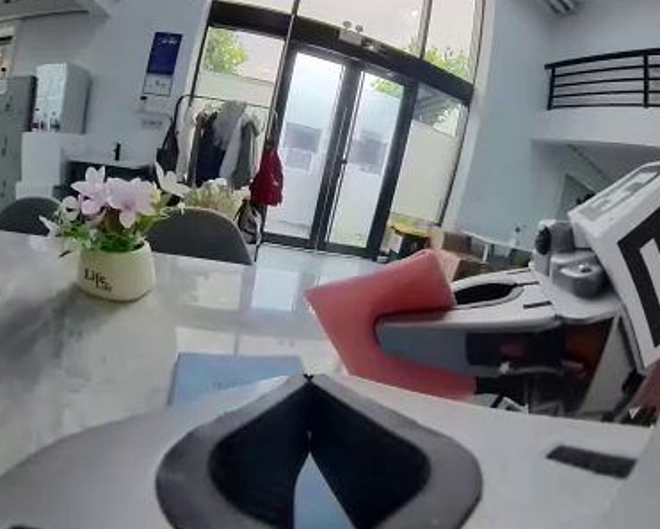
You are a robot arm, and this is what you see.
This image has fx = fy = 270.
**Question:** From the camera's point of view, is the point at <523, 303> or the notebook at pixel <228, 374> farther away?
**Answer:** notebook at pixel <228, 374>

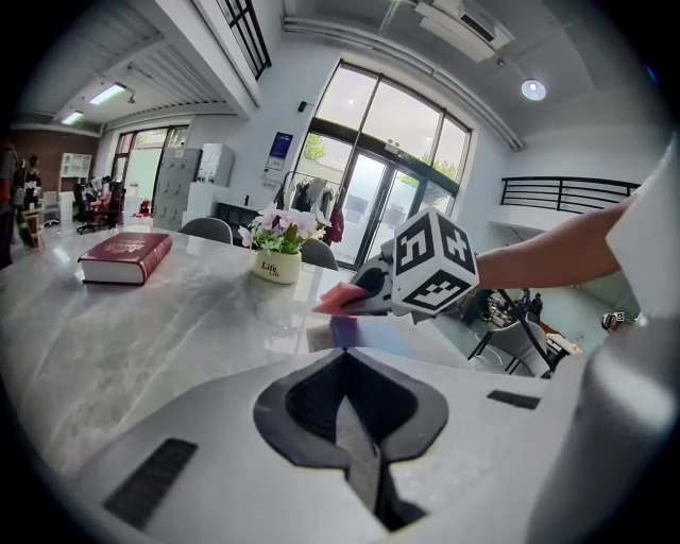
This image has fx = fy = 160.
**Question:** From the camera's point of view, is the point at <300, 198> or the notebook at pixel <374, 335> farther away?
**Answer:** point at <300, 198>

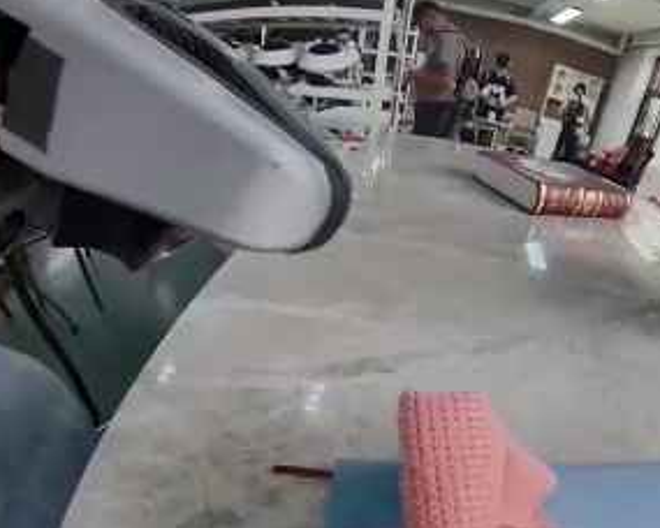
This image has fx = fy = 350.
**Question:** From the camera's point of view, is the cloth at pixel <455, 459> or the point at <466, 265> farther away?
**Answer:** point at <466, 265>

